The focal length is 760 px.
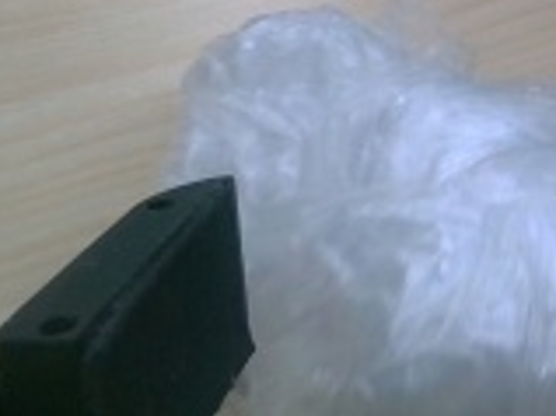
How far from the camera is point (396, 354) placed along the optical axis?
11.6cm

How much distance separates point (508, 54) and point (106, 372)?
20.9cm

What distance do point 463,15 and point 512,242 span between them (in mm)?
155

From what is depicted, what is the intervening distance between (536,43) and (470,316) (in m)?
0.166

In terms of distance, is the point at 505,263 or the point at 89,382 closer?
the point at 89,382

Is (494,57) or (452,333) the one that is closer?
(452,333)

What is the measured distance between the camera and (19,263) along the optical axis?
201 millimetres

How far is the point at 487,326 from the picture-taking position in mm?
113

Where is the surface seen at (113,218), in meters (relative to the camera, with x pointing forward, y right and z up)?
(0.207, -0.040, -0.002)

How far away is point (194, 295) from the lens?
90 millimetres

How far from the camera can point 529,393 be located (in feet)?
0.359

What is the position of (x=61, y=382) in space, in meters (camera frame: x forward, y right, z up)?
(0.070, -0.017, -0.015)

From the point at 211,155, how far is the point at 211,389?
8.8 cm

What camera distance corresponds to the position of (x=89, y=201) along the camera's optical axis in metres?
0.211

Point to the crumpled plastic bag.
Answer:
(501, 312)

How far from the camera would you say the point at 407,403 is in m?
0.115

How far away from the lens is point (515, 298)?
116 mm

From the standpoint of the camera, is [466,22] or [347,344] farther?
[466,22]
